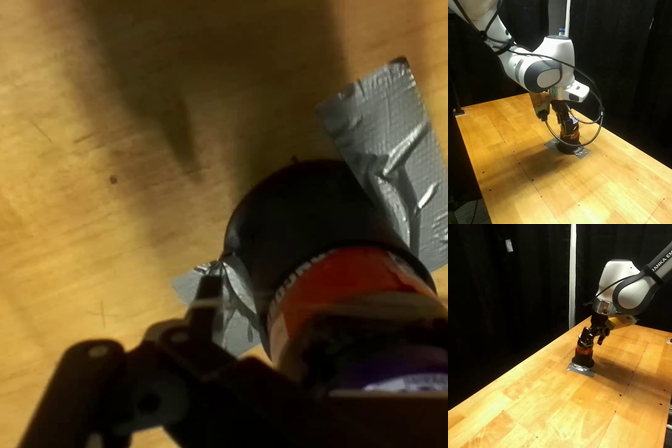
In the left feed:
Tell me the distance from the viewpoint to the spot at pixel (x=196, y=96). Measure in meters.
0.219 m from the camera.
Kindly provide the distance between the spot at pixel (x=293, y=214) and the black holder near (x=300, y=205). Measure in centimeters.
They're about 0.6 cm apart.
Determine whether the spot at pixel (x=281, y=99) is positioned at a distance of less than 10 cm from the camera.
no
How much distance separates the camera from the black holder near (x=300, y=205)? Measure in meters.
Roughly 0.213 m from the viewpoint.
